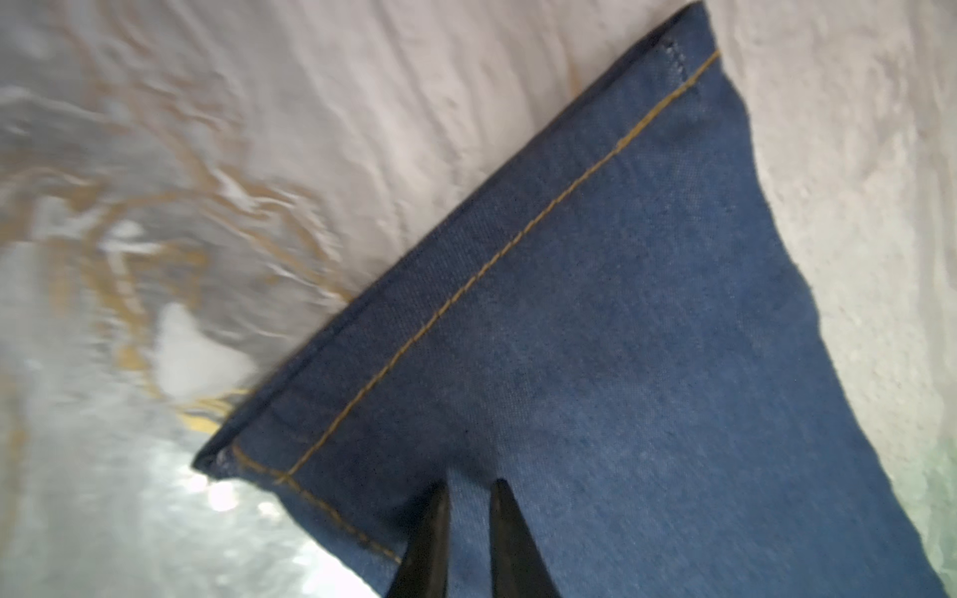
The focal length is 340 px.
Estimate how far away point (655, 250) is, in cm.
10.1
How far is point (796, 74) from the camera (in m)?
0.110
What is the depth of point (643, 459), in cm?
11.2
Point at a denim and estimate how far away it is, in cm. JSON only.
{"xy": [586, 347], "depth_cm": 10.0}
